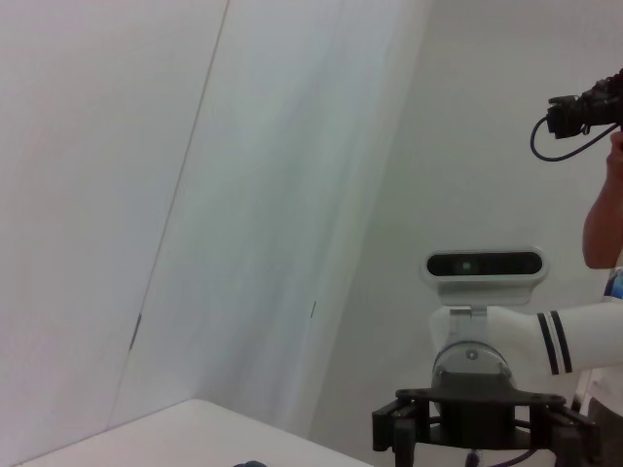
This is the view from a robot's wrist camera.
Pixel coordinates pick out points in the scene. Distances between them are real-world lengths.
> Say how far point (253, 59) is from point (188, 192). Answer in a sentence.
Measured point to point, point (253, 59) and point (188, 192) are 20.1cm apart.
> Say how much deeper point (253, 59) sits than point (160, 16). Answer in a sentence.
Point (253, 59) is farther from the camera than point (160, 16) by 19.9cm.
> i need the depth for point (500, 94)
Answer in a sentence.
From the lens, point (500, 94) is about 165.0cm away.
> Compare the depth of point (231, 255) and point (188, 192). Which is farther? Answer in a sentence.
Between point (188, 192) and point (231, 255), the one that lies farther from the camera is point (231, 255).
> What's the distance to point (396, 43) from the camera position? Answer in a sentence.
The camera sees point (396, 43) at a depth of 139.6cm.
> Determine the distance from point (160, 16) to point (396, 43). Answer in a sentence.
The segment joining point (160, 16) and point (396, 43) has a length of 92.2cm.
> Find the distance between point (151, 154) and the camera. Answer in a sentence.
Relative to the camera, point (151, 154) sits at a depth of 62.9cm.
